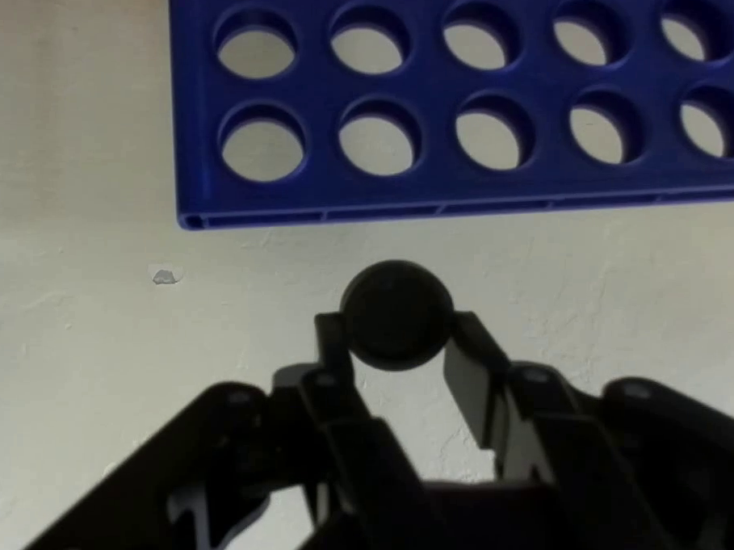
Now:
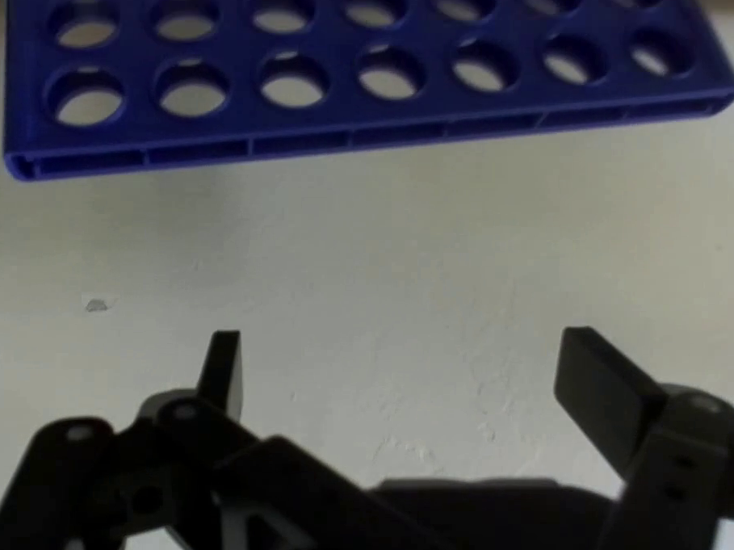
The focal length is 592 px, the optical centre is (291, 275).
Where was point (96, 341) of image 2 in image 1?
[165, 315]
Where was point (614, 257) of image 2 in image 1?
[721, 247]
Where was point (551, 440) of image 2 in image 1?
hidden
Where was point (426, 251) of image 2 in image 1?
[515, 232]
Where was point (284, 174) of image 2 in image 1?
[367, 135]
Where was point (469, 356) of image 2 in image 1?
[549, 350]
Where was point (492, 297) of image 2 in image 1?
[581, 287]
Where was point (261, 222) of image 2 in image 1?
hidden
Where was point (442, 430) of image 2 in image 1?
hidden
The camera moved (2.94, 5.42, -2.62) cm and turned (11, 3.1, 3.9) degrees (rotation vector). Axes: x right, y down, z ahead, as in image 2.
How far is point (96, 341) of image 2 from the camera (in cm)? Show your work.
In image 1: (165, 315)
Lens distortion: small
Without the rotation = (165, 315) rotated by (-11, -3.1, -3.9) degrees = (133, 444)
Shift in y = 444 - 341 = 103 px
Pixels from centre = 444 - 275 = 169 px
Depth = (focal length * move down - pixels from centre * move ahead) / shift = (592 * 5.42 - 169 * (-2.62)) / 103 = (3208.64 - (-442.78)) / 103 = 3651.42 / 103 = 35.5 cm
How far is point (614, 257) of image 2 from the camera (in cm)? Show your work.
In image 1: (721, 247)
Lens distortion: small
Without the rotation = (721, 247) rotated by (-11, -3.1, -3.9) degrees = (677, 333)
Shift in y = 333 - 257 = 76 px
Pixels from centre = 333 - 275 = 58 px
Depth = (focal length * move down - pixels from centre * move ahead) / shift = (592 * 5.42 - 58 * (-2.62)) / 76 = (3208.64 - (-151.96)) / 76 = 3360.6 / 76 = 44.2 cm
